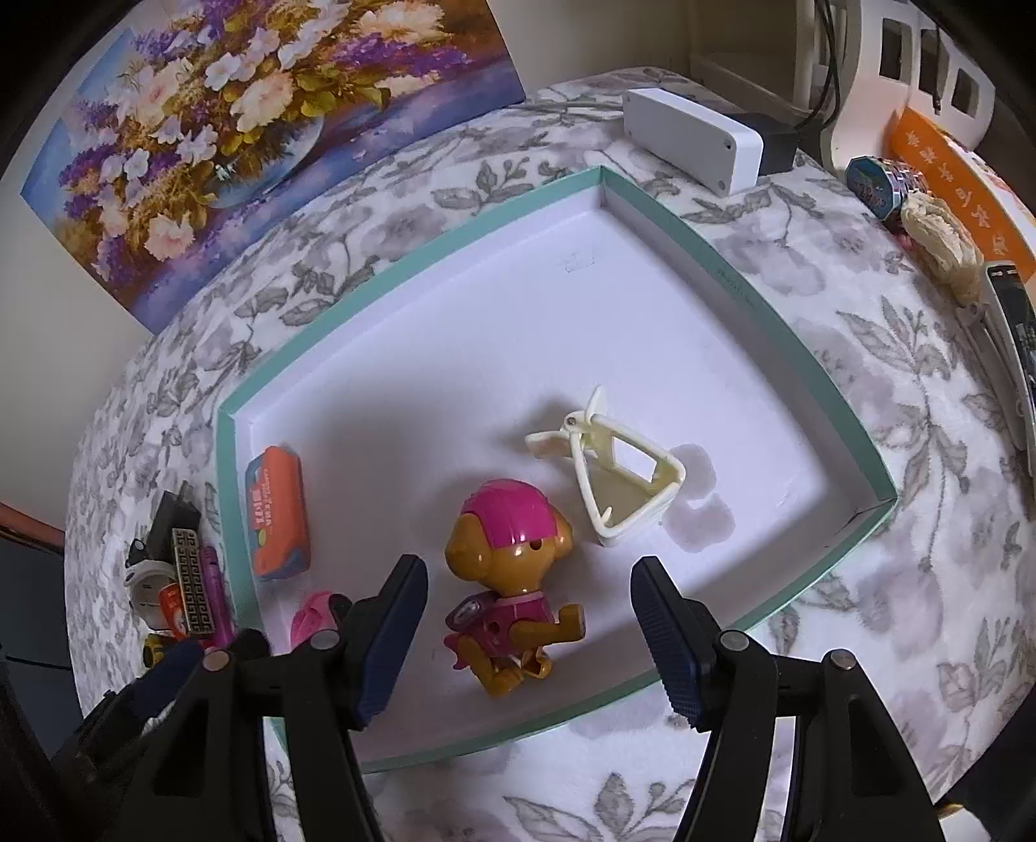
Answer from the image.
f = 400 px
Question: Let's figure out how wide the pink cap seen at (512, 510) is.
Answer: 24mm.

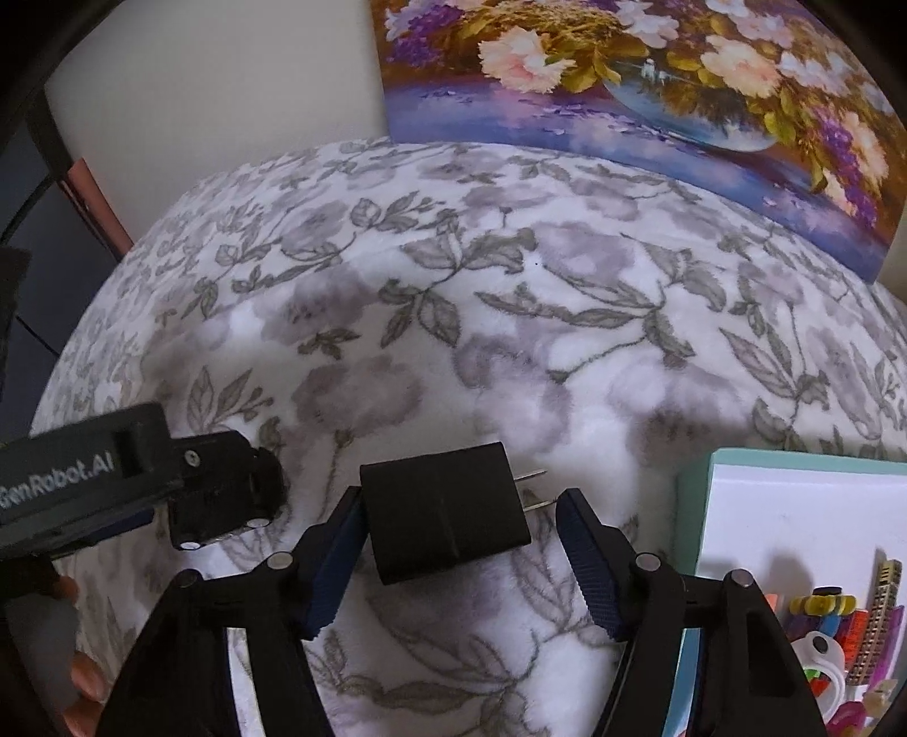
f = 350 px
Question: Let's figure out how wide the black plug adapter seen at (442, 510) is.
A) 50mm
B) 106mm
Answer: A

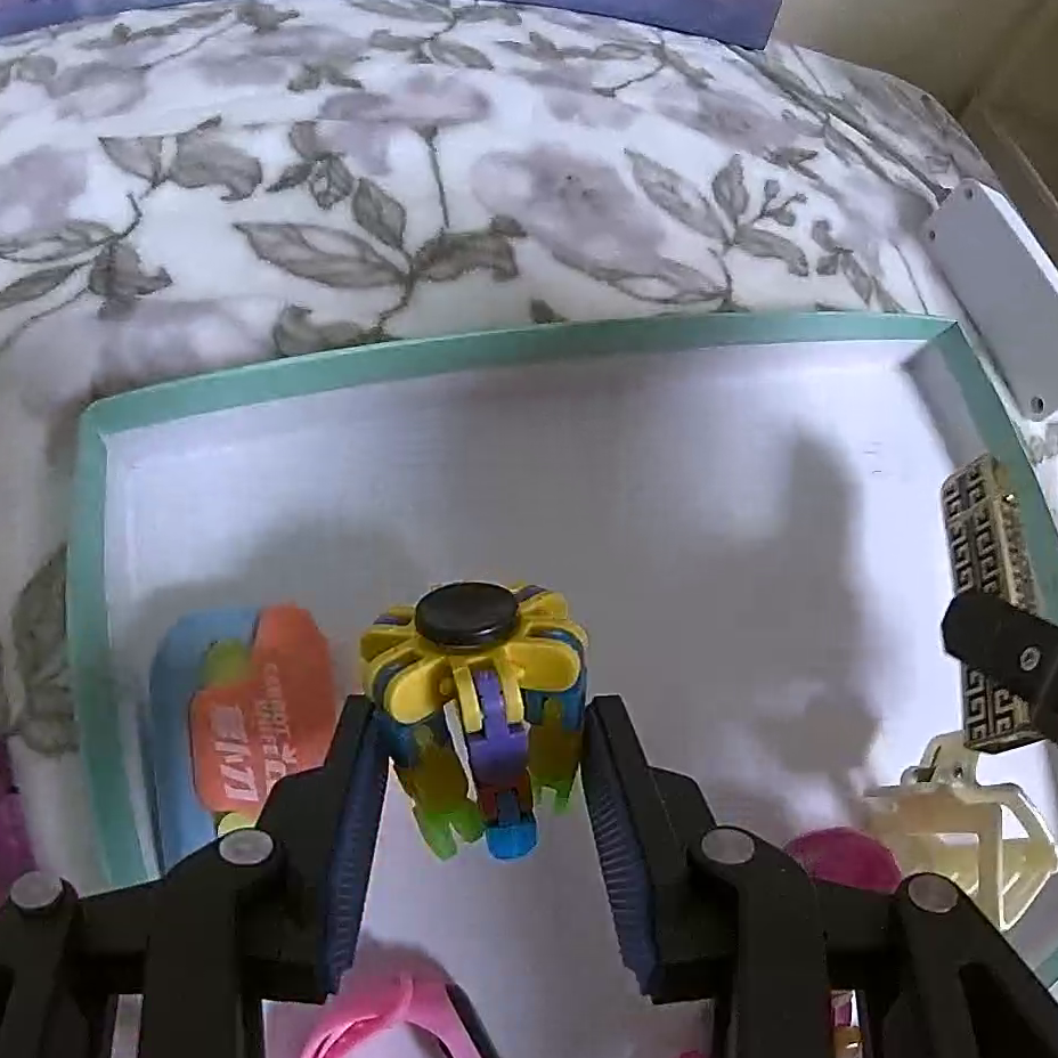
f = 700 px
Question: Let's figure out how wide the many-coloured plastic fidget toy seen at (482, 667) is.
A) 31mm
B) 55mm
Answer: A

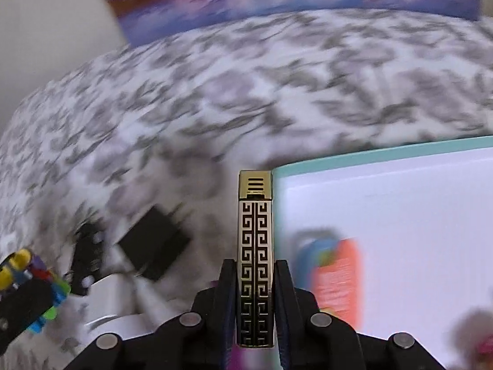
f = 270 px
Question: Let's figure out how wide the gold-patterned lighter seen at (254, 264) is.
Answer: 14mm.

